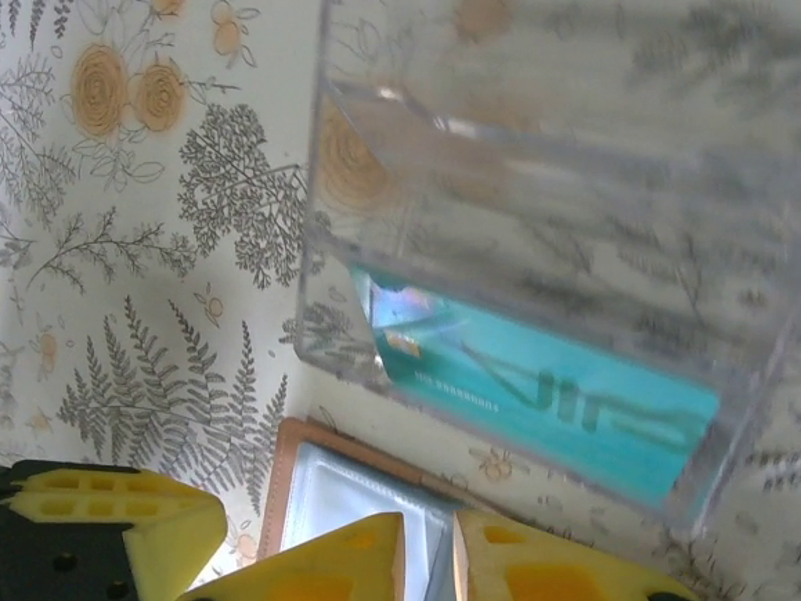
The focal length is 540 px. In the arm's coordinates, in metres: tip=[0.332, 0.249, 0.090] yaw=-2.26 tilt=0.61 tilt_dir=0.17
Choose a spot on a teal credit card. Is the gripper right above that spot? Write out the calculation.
Teal credit card: pixel (573, 393)
Going straight down, the gripper lands at: (532, 449)
Error right in the image ≈ 0.015 m
Error up in the image ≈ 0.019 m
Image right, in the arm's axes = (cos(yaw), sin(yaw)) = (cos(-2.26), sin(-2.26)) = (-0.636, -0.772)
Image up, in the arm's axes = (-sin(yaw), cos(yaw)) = (0.772, -0.636)
Move = error right × image right + error up × image up = 0.015 × (-0.636, -0.772) + 0.019 × (0.772, -0.636) = (0.005, -0.024) m
New position = tip + move = (0.332, 0.249) + (0.005, -0.024) = (0.337, 0.225) m
Length of the move = √(0.005² + (-0.024)²) = 0.025 m
Lined up (within 0.02 m)? 0.025 ≥ 0.02, so no
